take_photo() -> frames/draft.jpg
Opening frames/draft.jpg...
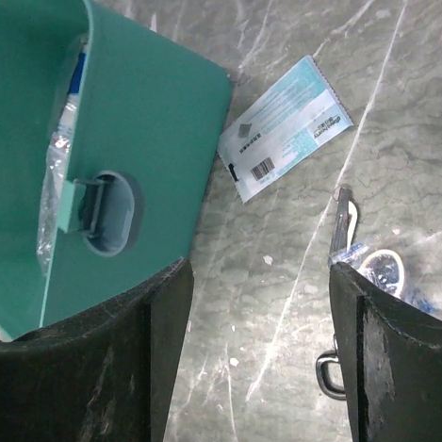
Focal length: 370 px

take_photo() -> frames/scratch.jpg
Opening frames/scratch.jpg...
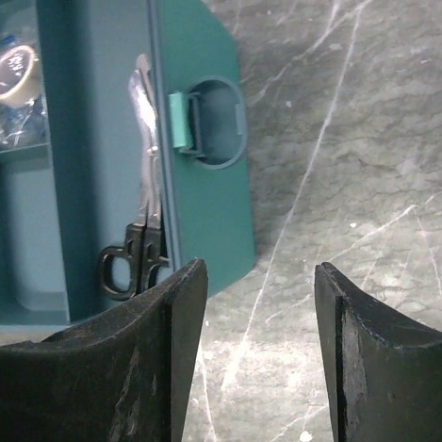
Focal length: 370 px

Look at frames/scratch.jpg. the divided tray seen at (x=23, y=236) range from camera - 24.9 cm
